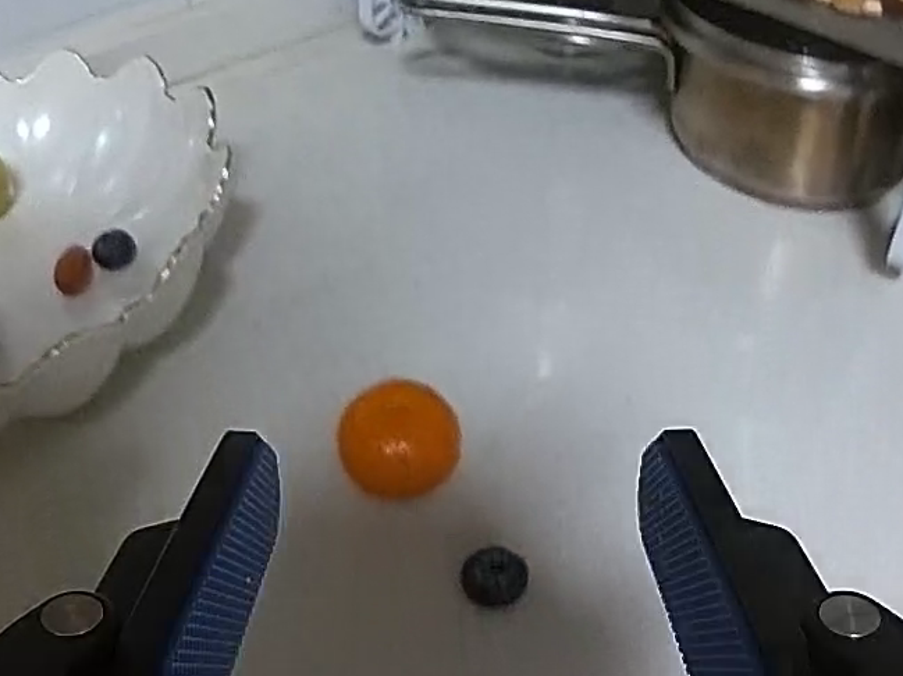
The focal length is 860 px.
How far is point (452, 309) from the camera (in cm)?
38.7
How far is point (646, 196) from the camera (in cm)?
45.9
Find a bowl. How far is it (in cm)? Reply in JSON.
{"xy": [124, 149], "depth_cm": 43.5}
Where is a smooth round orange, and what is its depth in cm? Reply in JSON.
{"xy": [394, 431], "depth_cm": 29.0}
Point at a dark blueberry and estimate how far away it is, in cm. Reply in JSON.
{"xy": [496, 576], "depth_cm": 26.2}
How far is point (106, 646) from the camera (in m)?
0.072
